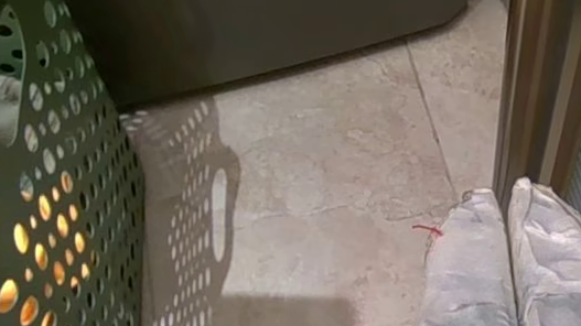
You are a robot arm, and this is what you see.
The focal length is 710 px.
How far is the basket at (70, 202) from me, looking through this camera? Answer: I'd say 598 mm.
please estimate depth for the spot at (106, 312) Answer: I'd say 639 mm.
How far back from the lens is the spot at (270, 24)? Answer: Roughly 791 mm.
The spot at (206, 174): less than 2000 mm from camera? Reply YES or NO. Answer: YES
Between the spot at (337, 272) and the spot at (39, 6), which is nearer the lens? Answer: The spot at (39, 6) is closer to the camera.
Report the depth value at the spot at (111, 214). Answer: Close to 694 mm.
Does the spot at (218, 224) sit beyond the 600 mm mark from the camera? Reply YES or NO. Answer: YES
